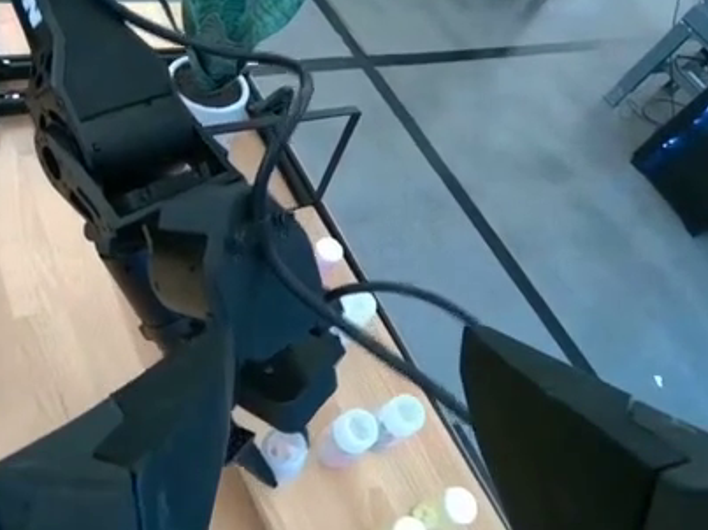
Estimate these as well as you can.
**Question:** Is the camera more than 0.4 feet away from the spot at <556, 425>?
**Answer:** No.

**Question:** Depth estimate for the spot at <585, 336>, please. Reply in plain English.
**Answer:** That's 7.0 feet.

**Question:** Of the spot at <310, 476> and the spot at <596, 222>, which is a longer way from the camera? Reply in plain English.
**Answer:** Probably the spot at <596, 222>.

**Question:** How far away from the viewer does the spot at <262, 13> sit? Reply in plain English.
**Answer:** About 1.9 feet.

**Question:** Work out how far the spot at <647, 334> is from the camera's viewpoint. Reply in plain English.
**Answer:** The spot at <647, 334> sits about 7.5 feet away.

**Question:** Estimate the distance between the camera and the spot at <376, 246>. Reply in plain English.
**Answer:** Close to 6.4 feet.

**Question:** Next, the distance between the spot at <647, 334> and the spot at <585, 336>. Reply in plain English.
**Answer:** The distance is about 1.0 feet.

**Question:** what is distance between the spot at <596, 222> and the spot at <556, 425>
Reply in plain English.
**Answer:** About 8.8 feet apart.

